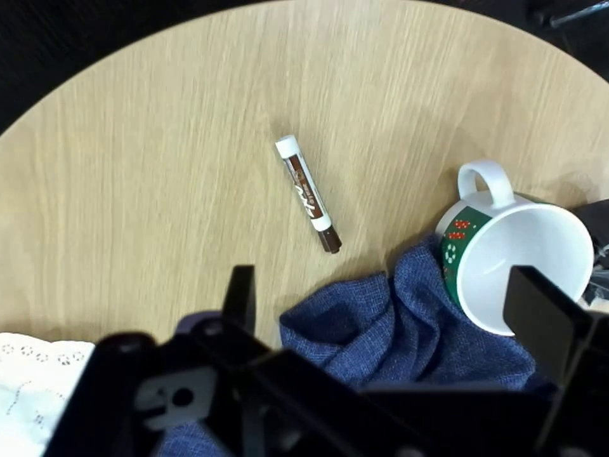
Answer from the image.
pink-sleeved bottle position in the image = No pink-sleeved bottle visible
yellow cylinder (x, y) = No yellow cylinder in view
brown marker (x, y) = x=308, y=194
